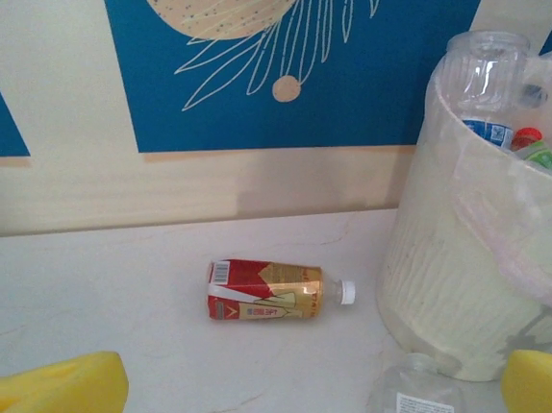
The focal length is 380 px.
- the red-and-gold bottle near (264, 290) side relative to gripper (left/right): left
- TCP to the red-and-gold bottle near (264, 290) along tool axis (inches): 11.8
